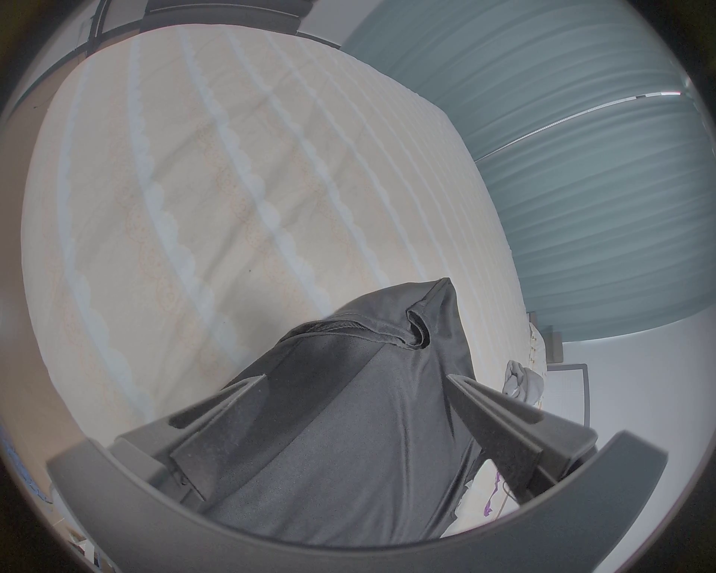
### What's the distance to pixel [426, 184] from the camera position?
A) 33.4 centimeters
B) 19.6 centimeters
A

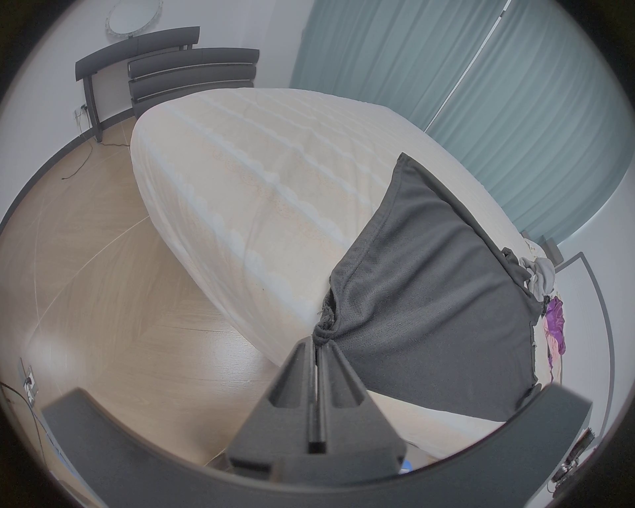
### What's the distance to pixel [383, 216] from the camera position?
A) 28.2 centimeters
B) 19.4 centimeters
B

